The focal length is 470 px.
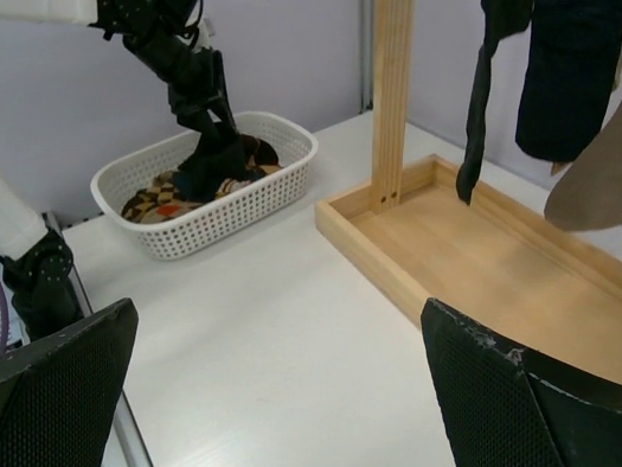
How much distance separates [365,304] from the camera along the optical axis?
23.93 inches

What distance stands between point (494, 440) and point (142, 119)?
2.822 ft

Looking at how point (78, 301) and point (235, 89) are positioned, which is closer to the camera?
point (78, 301)

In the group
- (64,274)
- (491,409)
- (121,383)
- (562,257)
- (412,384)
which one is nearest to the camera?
(491,409)

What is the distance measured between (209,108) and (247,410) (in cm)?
41.3

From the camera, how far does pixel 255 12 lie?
2.838 feet

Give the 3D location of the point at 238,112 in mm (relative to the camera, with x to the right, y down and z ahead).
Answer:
(-149, -249, 950)

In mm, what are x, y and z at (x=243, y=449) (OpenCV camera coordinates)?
(-69, 221, 464)

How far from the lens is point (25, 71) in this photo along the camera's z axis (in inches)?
27.63

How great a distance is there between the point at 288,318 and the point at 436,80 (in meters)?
0.594

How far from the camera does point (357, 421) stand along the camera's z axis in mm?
482

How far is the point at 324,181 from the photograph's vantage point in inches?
33.08

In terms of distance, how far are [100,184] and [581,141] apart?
0.663 metres

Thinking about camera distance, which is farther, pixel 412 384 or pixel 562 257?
pixel 562 257

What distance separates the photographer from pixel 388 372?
526mm

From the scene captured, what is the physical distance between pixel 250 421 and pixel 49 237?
315 millimetres

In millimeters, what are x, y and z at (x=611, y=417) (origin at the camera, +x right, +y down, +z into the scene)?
(42, 26, 66)

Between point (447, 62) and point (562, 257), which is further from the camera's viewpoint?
point (447, 62)

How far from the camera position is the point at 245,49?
89.1 cm

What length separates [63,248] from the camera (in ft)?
1.798

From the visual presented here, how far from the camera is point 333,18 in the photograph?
964 millimetres

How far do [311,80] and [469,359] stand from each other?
0.969m

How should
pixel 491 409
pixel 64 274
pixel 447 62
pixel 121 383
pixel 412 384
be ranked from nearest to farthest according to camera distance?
1. pixel 491 409
2. pixel 121 383
3. pixel 412 384
4. pixel 64 274
5. pixel 447 62
